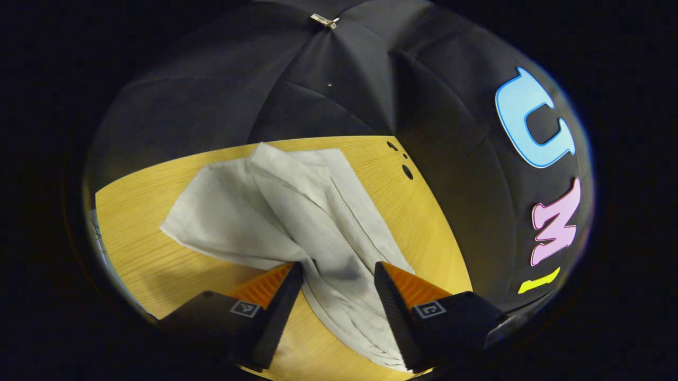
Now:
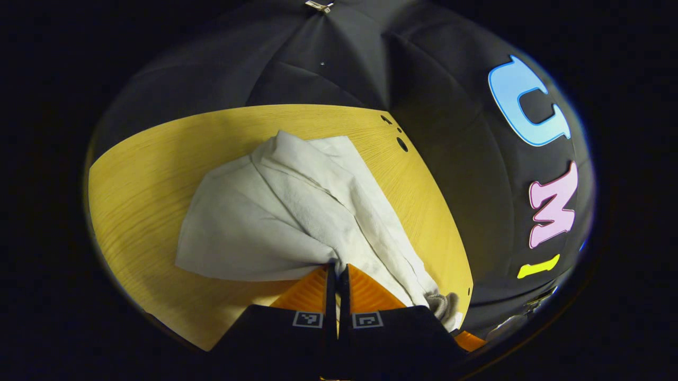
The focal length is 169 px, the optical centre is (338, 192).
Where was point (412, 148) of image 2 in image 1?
[418, 176]
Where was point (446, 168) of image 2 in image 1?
[451, 193]
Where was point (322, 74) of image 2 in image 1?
[329, 96]
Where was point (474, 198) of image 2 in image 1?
[479, 223]
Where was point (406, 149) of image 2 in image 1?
[411, 177]
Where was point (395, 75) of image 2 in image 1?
[403, 98]
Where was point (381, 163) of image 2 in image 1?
[385, 196]
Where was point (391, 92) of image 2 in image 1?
[398, 115]
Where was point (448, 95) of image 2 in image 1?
[455, 119]
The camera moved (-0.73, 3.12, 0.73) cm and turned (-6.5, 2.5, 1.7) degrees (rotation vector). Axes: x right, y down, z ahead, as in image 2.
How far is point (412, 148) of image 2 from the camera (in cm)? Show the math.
In image 1: (418, 176)
Lens distortion: too large to triangulate
Depth by eye ≈ 53.3 cm
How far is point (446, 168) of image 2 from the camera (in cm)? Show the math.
In image 1: (451, 193)
Lens distortion: too large to triangulate
Depth by eye ≈ 50.5 cm
